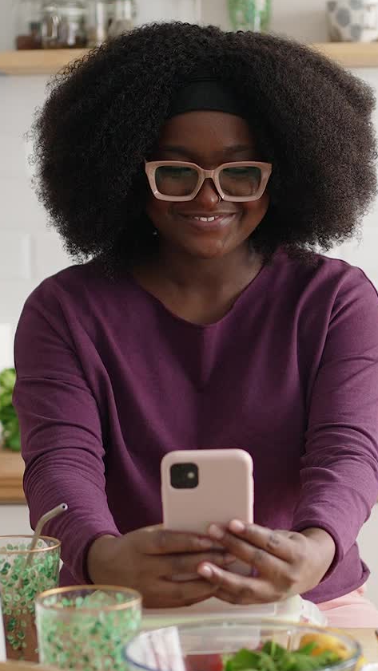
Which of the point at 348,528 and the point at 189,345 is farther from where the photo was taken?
the point at 189,345

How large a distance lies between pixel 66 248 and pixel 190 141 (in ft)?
1.09

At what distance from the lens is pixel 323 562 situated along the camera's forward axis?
52.1 inches

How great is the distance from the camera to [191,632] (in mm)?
990

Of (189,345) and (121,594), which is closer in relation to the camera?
(121,594)

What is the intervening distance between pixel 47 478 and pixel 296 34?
1.75 m

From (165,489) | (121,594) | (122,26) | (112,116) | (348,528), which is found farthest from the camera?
(122,26)

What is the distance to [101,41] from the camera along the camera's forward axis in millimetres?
2765

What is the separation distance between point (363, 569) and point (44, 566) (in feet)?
2.33

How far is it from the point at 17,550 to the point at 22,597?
55mm

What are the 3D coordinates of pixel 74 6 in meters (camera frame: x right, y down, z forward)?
(-0.27, -0.76, 2.74)

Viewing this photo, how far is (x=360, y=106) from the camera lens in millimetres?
1806

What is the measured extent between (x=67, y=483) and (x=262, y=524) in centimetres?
34

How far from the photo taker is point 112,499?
169cm

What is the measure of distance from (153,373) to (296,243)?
0.32 m

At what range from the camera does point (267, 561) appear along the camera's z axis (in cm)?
123

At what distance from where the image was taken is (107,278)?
1744 mm

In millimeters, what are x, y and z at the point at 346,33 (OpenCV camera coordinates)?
(367, -705, 2743)

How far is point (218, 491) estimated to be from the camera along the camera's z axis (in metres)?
1.19

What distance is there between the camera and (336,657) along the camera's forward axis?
92 centimetres

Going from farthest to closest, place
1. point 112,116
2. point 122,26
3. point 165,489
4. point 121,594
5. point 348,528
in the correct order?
point 122,26, point 112,116, point 348,528, point 165,489, point 121,594

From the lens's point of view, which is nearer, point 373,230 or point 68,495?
point 68,495

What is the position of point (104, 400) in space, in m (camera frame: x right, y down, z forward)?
(-0.12, 0.09, 1.68)
